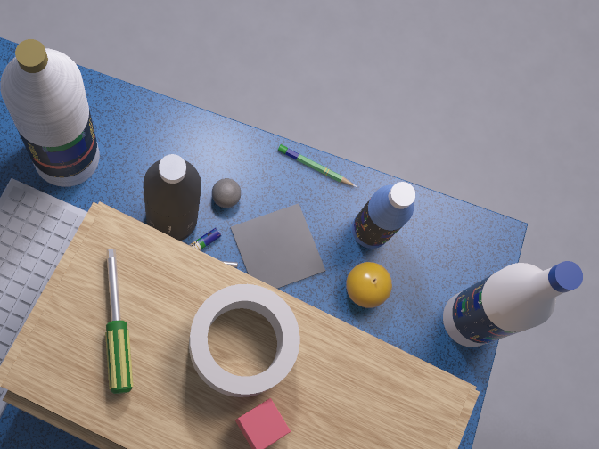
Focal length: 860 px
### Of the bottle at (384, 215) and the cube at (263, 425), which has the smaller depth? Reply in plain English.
The nearer to the camera, of the bottle at (384, 215) and the cube at (263, 425), is the cube.

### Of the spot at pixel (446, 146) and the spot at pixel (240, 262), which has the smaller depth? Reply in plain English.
The nearer to the camera, of the spot at pixel (446, 146) and the spot at pixel (240, 262), is the spot at pixel (240, 262).

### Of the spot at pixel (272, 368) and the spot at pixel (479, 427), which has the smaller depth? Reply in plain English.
The nearer to the camera, of the spot at pixel (272, 368) and the spot at pixel (479, 427), is the spot at pixel (272, 368).

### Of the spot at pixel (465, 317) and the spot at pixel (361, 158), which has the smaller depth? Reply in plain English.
The nearer to the camera, of the spot at pixel (465, 317) and the spot at pixel (361, 158), is the spot at pixel (465, 317).

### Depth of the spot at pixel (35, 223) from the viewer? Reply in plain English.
The picture puts the spot at pixel (35, 223) at a depth of 1102 millimeters.

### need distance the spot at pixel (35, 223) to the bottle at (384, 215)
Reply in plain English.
The vector from the spot at pixel (35, 223) to the bottle at (384, 215) has a length of 450 millimeters.

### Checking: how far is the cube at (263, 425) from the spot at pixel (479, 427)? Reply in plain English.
The actual distance between the cube at (263, 425) and the spot at pixel (479, 427) is close to 1153 millimeters.

